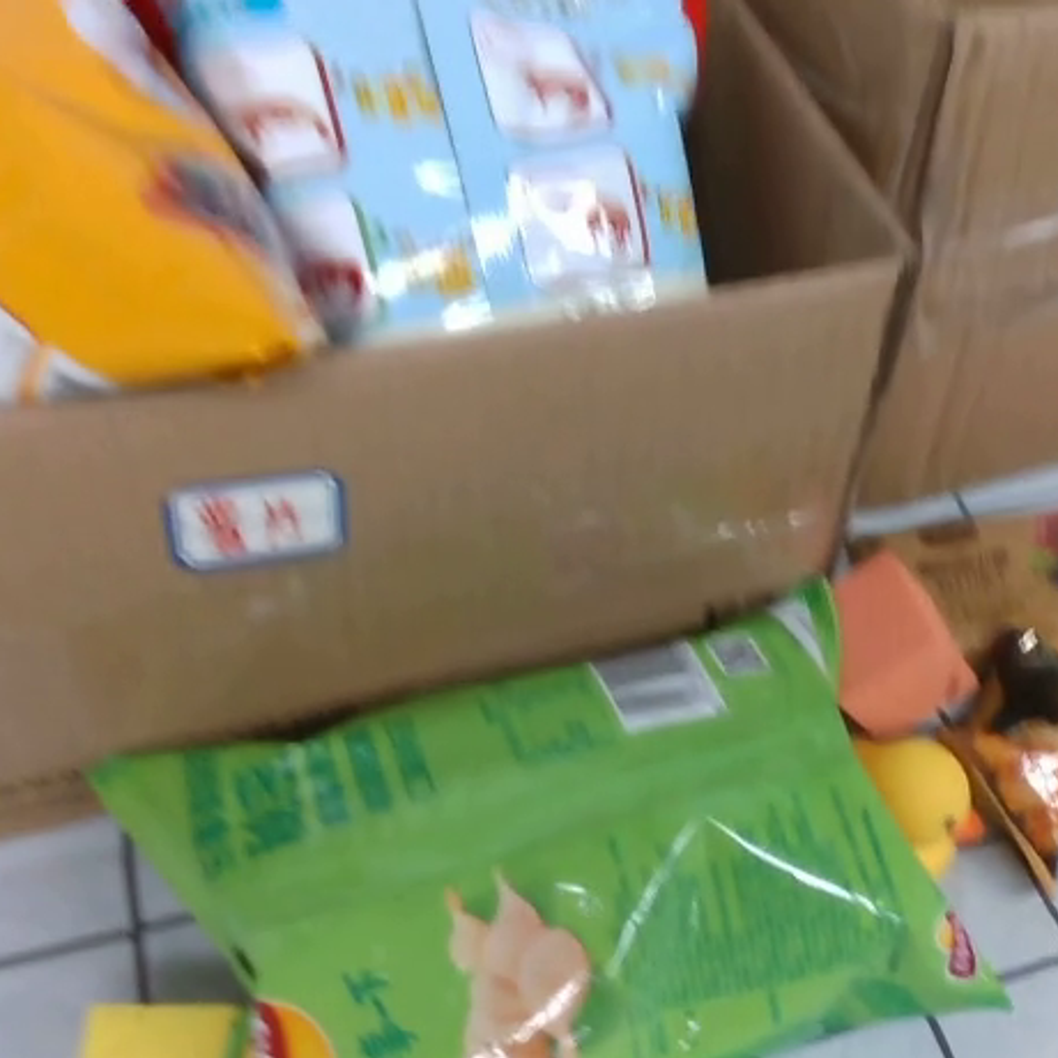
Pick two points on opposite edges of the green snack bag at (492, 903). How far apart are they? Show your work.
Physical size ~ 15.6 cm
Edges: (237, 967), (881, 806)
Size in the image = sqrt((881 - 237)**2 + (967 - 806)**2) = 664 px
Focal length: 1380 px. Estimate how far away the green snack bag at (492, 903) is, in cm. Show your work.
Distance from the camera = focal length * physical size / size in the image = 1380 * 15.6 / 664 = 32.4 cm
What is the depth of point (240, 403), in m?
0.291
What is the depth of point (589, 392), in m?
0.324
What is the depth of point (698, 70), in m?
0.384
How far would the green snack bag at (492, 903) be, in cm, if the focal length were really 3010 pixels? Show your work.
Distance from the camera = focal length * physical size / size in the image = 3010 * 15.6 / 664 = 70.7 cm
